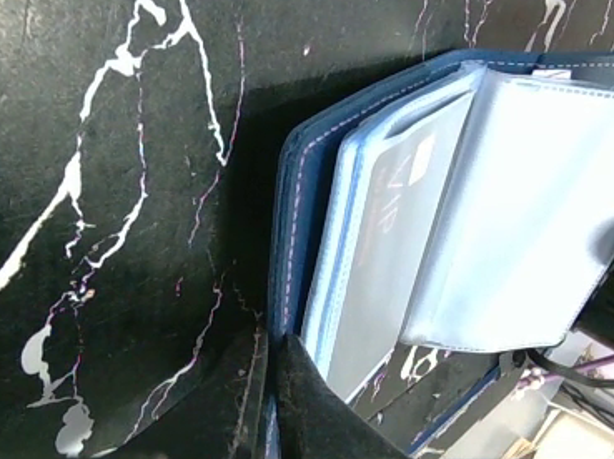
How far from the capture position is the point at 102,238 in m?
0.108

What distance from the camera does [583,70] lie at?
0.182 metres

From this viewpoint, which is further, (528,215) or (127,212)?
(528,215)

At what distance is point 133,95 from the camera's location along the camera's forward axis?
99mm

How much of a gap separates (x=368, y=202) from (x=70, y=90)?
0.214 feet

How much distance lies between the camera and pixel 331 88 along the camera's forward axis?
13.7cm

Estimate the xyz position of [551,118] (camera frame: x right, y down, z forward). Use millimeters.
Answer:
(62, -28, 170)

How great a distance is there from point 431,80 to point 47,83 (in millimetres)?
91

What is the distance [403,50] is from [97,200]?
8.2 centimetres

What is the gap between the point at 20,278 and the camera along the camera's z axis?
0.322 feet

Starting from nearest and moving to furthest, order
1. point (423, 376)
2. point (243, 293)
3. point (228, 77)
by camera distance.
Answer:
point (228, 77) < point (243, 293) < point (423, 376)

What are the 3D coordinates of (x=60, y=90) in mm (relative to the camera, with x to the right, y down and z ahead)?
(-34, -19, 89)

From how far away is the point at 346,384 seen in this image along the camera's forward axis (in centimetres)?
18.2

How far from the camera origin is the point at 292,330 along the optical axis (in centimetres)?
14.1

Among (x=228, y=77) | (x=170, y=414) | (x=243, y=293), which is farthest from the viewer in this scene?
(x=243, y=293)

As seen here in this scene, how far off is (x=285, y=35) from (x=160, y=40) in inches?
1.12

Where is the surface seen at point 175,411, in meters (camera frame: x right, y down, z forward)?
(-0.019, 0.027, 0.094)

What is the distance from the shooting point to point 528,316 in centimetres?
21.5

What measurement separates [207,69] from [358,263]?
0.191 ft

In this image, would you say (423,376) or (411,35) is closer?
(411,35)

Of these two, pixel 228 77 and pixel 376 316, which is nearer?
pixel 228 77

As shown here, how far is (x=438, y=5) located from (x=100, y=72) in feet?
0.297

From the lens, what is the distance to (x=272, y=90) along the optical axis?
123mm
